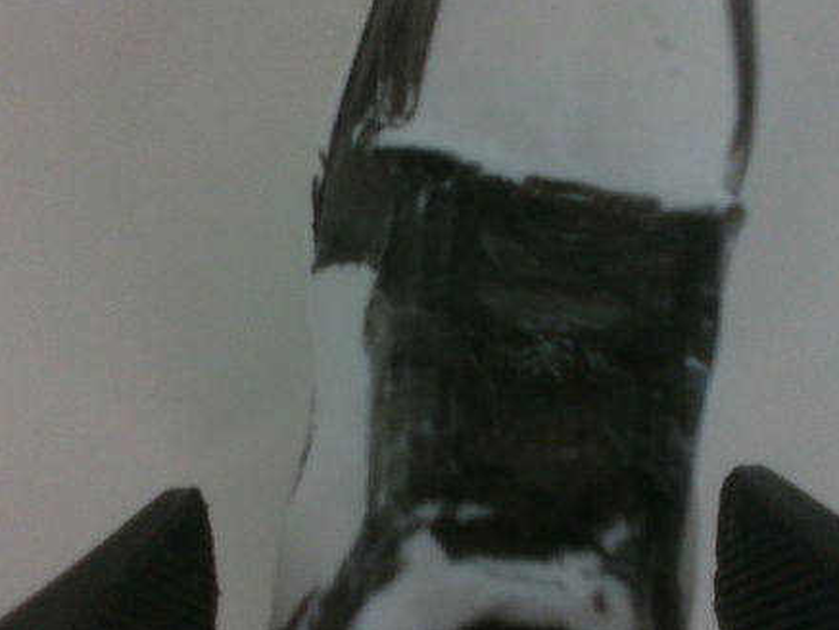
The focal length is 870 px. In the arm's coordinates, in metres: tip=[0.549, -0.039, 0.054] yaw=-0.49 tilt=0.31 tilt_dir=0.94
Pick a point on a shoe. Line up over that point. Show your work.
Shoe: at (530, 344)
Spot straight below the gripper: (480, 537)
Gap right in the picture ≈ 0.004 m
Gap up in the picture ≈ 0.029 m
Picture right, in the arm's axes = (cos(yaw), sin(yaw)) = (cos(-0.49), sin(-0.49)) = (0.882, -0.471)
Picture up, in the arm's axes = (-sin(yaw), cos(yaw)) = (0.471, 0.882)
Move = gap right × picture right + gap up × picture up = 0.004 × (0.882, -0.471) + 0.029 × (0.471, 0.882) = (0.017, 0.024) m
Target = tip + move = (0.549, -0.039) + (0.017, 0.024) = (0.566, -0.015) m
Distance to move = √(0.017² + 0.024²) = 0.029 m
Lined up before the move (within 0.02 m)? 0.029 ≥ 0.02, so no
